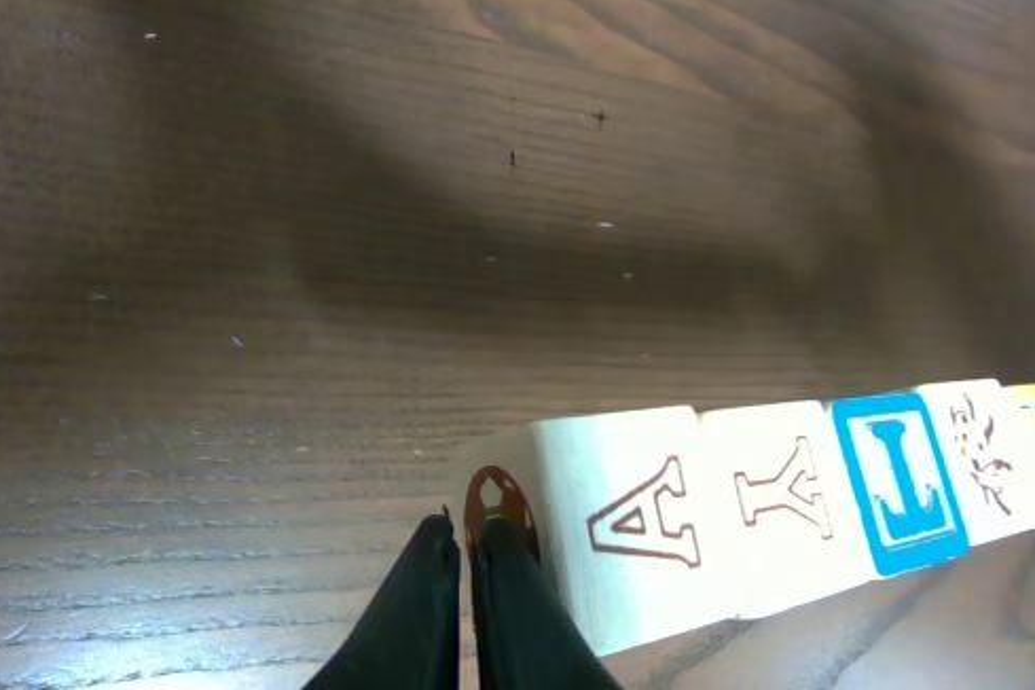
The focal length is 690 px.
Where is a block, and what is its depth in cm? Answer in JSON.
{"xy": [885, 434], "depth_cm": 12.5}
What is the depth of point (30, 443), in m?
0.146
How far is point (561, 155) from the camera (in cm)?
21.7
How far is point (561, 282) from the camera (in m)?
0.213
